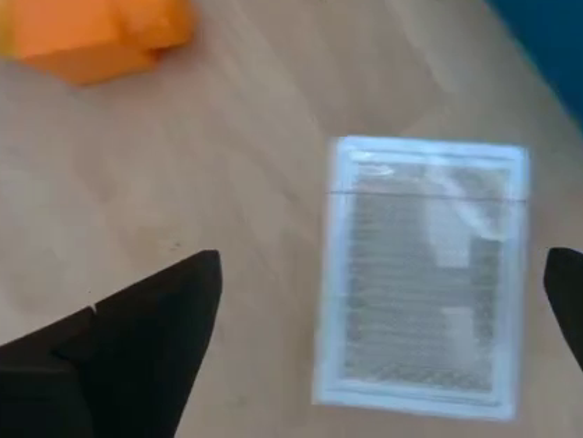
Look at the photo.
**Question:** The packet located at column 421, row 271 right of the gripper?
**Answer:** Yes.

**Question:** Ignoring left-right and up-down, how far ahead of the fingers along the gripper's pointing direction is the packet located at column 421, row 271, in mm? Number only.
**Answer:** 52

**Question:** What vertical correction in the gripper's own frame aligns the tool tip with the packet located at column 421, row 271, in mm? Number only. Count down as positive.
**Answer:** 33

